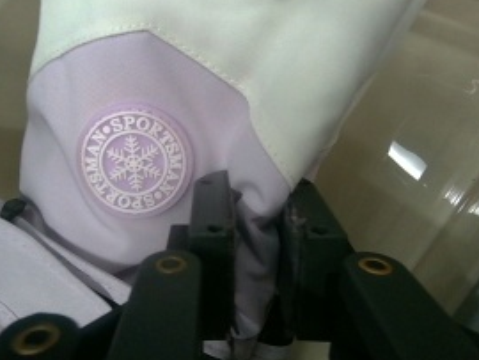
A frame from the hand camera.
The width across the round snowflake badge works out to 25 millimetres.
